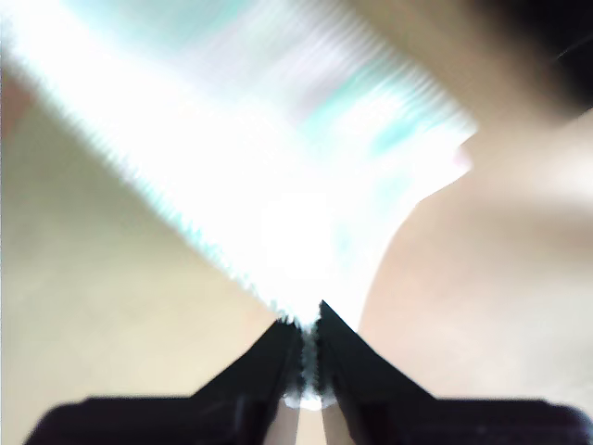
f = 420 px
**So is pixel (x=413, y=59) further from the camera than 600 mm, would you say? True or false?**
False.

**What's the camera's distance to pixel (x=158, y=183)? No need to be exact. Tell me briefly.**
Roughly 245 mm from the viewpoint.

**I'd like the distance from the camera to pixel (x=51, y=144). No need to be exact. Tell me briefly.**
Roughly 241 mm from the viewpoint.

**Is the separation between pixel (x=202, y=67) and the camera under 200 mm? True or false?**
False.

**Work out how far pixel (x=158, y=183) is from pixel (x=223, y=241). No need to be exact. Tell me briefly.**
About 51 mm.

